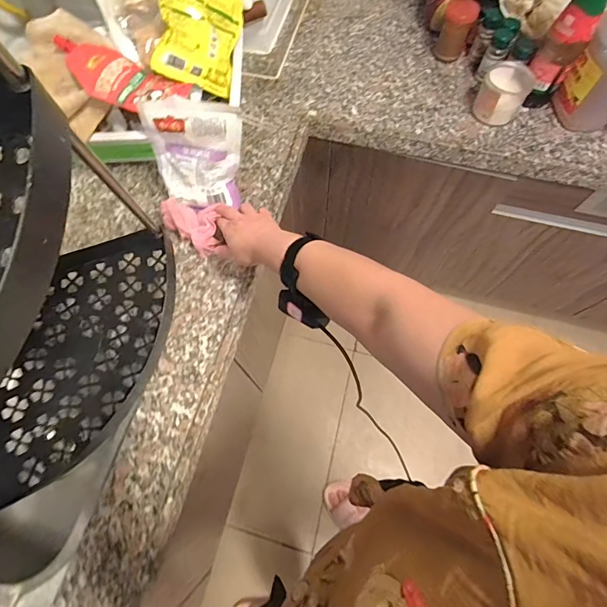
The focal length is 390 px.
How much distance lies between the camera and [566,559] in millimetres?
184

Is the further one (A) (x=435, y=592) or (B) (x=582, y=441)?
(A) (x=435, y=592)

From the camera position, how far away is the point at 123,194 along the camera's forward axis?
1.242 ft

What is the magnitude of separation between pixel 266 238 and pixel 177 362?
243 mm

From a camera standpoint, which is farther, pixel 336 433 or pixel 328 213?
pixel 336 433

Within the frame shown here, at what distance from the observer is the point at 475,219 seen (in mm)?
1043

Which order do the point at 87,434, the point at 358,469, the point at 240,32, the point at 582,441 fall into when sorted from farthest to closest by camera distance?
the point at 358,469 → the point at 240,32 → the point at 87,434 → the point at 582,441

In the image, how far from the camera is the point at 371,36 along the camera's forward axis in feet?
2.855

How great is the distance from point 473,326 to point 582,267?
1.108 metres

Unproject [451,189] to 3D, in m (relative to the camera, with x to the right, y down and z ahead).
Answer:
(0.363, -0.288, 0.948)

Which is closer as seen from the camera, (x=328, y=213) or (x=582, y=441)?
(x=582, y=441)

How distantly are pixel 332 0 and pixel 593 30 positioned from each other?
1.965 feet

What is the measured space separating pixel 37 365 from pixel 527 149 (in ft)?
2.938

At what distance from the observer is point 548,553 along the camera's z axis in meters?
0.188

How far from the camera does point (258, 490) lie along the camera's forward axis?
4.657 feet

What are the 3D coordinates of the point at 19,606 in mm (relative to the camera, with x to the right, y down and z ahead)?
(-354, 368, 535)

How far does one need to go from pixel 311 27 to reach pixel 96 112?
581 mm

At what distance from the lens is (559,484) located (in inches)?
7.92

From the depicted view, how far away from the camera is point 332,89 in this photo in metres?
0.800

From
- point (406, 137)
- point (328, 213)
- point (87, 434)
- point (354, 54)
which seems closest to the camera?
point (87, 434)

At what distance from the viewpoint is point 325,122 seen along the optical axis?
76.0 cm

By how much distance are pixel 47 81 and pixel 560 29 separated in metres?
0.873

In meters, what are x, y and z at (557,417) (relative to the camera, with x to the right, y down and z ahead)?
(0.135, 0.058, 0.222)
